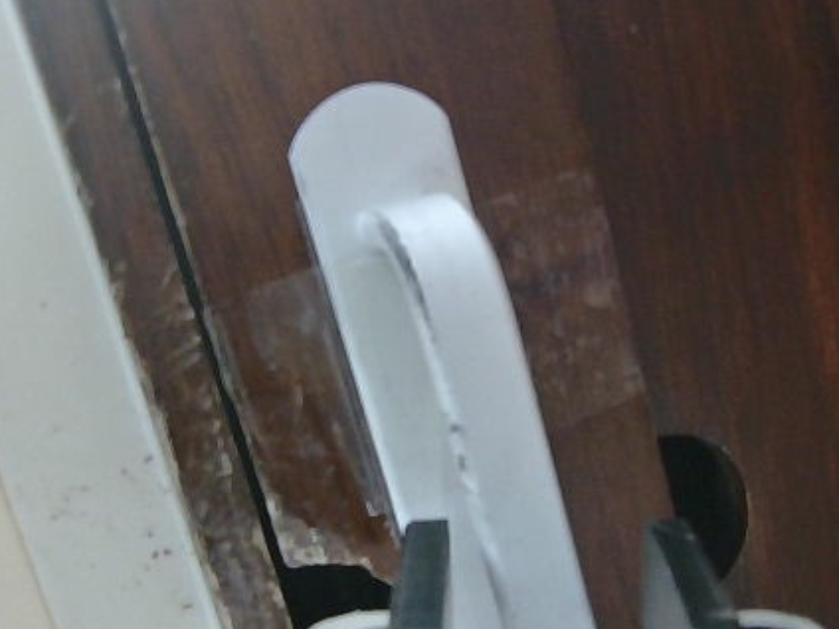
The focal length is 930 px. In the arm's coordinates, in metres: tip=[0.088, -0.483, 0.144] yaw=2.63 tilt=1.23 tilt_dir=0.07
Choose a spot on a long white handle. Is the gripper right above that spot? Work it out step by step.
Long white handle: at (487, 453)
Spot straight below the gripper: (548, 554)
Error right in the image ≈ -0.007 m
Error up in the image ≈ 0.023 m
Image right, in the arm's axes = (cos(yaw), sin(yaw)) = (cos(2.63), sin(2.63)) = (-0.872, 0.490)
Image up, in the arm's axes = (-sin(yaw), cos(yaw)) = (-0.490, -0.872)
Move = error right * image right + error up * image up = -0.007 * (-0.872, 0.490) + 0.023 * (-0.490, -0.872) = (-0.005, -0.023) m
Goal = tip + move = (0.088, -0.483) + (-0.005, -0.023) = (0.083, -0.506) m
Length of the move = sqrt((-0.005)^2 + (-0.023)^2) = 0.024 m
Lined up (within 0.02 m)? 0.024 >= 0.02, so no
